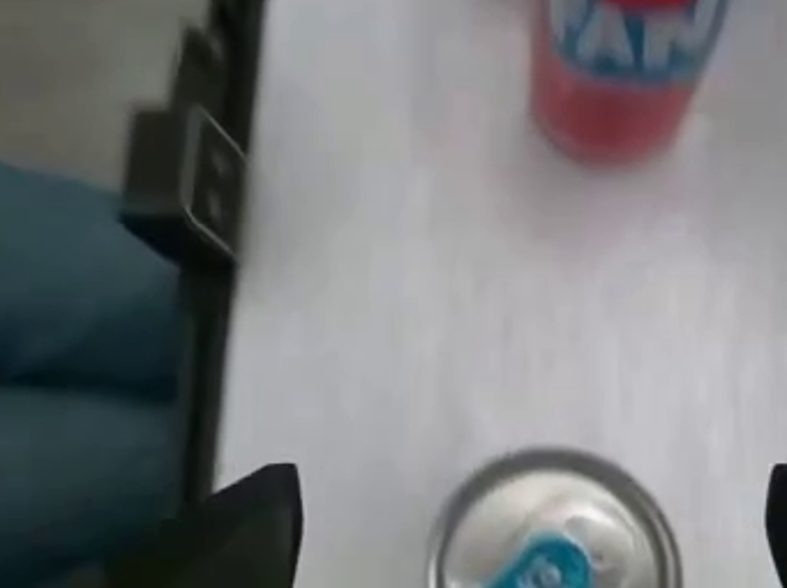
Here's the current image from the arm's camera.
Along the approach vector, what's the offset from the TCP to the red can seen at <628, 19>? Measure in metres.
approximately 0.140m
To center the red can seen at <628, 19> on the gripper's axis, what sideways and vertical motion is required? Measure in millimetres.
right 34mm; up 77mm
